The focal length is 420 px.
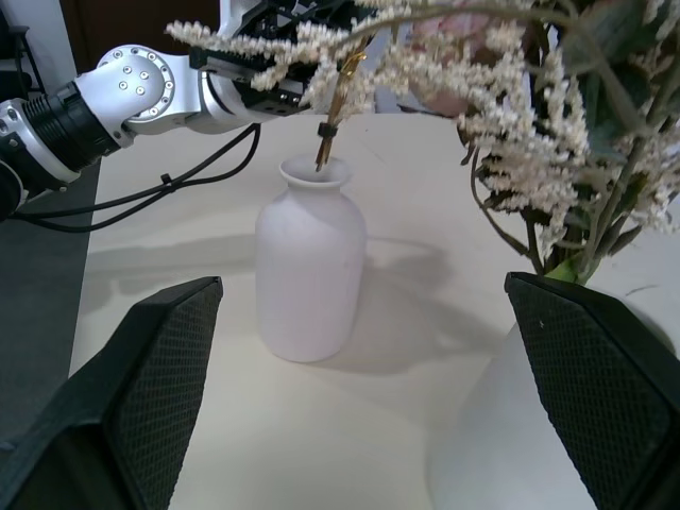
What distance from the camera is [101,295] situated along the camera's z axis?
347 millimetres

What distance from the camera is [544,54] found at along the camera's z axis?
0.427 ft

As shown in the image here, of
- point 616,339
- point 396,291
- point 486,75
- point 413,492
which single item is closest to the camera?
point 616,339

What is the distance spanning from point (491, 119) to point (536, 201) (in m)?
0.041

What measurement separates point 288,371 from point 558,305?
246 mm

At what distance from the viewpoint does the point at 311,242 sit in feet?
0.832

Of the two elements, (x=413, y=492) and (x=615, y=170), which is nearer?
(x=615, y=170)

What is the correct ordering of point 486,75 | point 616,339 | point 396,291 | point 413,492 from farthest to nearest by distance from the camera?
point 396,291 > point 413,492 > point 486,75 > point 616,339

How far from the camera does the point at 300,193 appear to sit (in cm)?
24.8

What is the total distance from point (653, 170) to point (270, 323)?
0.761 ft

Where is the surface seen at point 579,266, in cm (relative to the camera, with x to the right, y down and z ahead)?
(9.8, 0.5, 16.6)

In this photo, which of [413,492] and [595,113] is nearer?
[595,113]

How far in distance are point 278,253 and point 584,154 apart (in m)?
0.176

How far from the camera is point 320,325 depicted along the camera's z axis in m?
0.284

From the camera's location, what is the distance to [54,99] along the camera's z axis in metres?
0.286

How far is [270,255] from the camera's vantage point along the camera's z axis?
26.7 centimetres

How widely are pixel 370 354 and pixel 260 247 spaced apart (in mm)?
122

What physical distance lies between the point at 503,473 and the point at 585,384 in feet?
0.477

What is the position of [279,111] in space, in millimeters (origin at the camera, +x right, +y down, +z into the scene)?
(-37, -99, 292)

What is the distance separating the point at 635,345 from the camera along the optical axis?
0.210 feet

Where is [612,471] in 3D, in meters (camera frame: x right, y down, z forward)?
(0.044, 0.034, 0.065)

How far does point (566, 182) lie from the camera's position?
14.5 centimetres

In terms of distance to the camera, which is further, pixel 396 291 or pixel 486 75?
pixel 396 291
